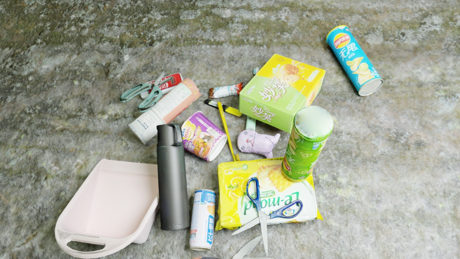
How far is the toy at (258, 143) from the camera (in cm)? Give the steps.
Edge pixels: (237, 137), (277, 142)
True size across the line of sight ≈ 10.6 cm
Size in pixels = √((277 − 237)² + (142 − 137)²) = 40 px
Focal length ≈ 330 px
Distance from the camera = focal length × true size ÷ size in pixels = 330 × 10.6 ÷ 40 = 87.5 cm
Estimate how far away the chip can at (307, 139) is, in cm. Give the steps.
Edge pixels: (322, 107), (286, 178)
True size across the line of sight ≈ 16.1 cm
Size in pixels = √((322 − 286)² + (178 − 107)²) = 80 px
Distance from the camera = focal length × true size ÷ size in pixels = 330 × 16.1 ÷ 80 = 66.4 cm
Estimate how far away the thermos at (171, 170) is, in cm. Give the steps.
Edge pixels: (167, 123), (175, 230)
True size across the line of sight ≈ 24.9 cm
Size in pixels = √((175 − 167)² + (230 − 123)²) = 107 px
Distance from the camera = focal length × true size ÷ size in pixels = 330 × 24.9 ÷ 107 = 76.8 cm
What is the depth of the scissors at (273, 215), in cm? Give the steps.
Edge pixels: (232, 258), (301, 201)
True size across the line of sight ≈ 19.6 cm
Size in pixels = √((301 − 232)² + (258 − 201)²) = 89 px
Distance from the camera = focal length × true size ÷ size in pixels = 330 × 19.6 ÷ 89 = 72.7 cm
